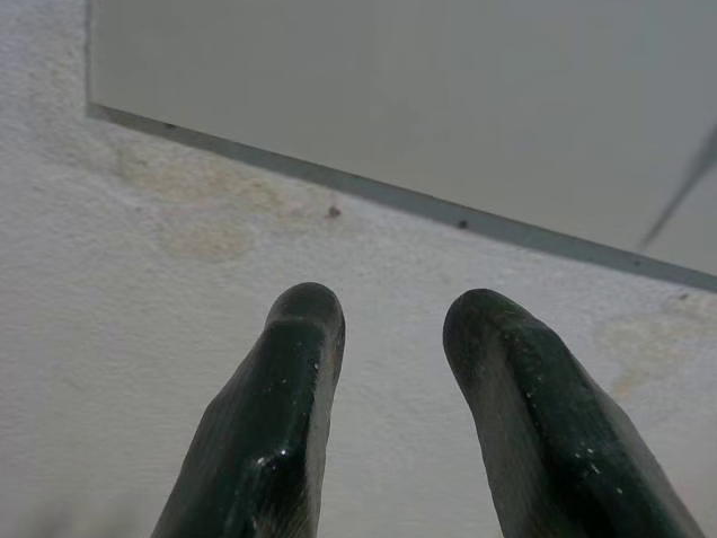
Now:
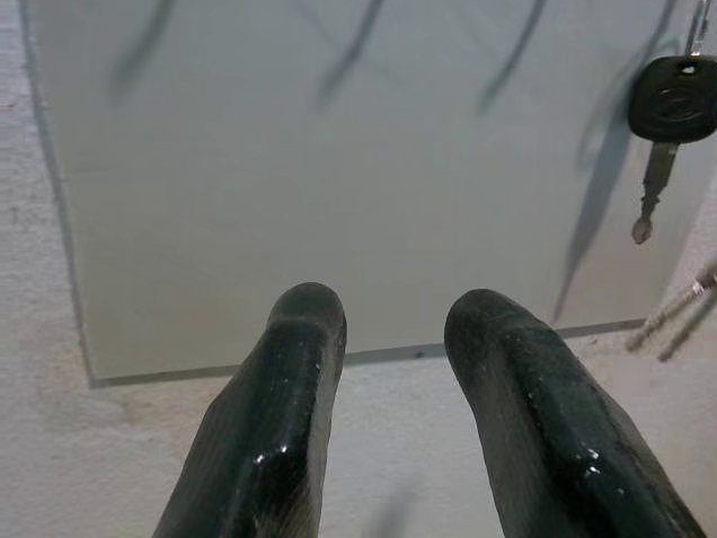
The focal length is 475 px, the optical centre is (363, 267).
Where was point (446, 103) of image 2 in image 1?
out of view
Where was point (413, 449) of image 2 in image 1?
[423, 345]
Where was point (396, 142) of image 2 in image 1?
out of view
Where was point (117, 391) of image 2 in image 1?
[115, 132]
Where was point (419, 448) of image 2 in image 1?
[431, 347]
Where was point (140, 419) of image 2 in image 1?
[133, 178]
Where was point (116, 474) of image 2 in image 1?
[96, 237]
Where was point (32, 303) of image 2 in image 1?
out of view
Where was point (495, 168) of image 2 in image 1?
out of view
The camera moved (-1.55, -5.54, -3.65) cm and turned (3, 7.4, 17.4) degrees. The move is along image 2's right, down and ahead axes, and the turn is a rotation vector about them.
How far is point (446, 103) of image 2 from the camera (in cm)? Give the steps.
Match in image 1: out of view, so can't triangulate
Estimated depth ~ 17.4 cm
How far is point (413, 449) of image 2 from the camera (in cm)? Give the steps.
Match in image 1: (423, 345)
Lens distortion: small
Corrected for the turn = (423, 345) rotated by (-3, -7.4, -17.4) degrees = (387, 357)
Parallax in y = 357 - 449 = -92 px
Pixels from centre = 357 - 267 = 90 px
Depth = (focal length * move down - pixels from centre * move ahead) / parallax = (475 * (-5.54) - 90 * (-3.65)) / (-92) = (-2631.5 - (-328.5)) / (-92) = -2303 / (-92) = 25.0 cm
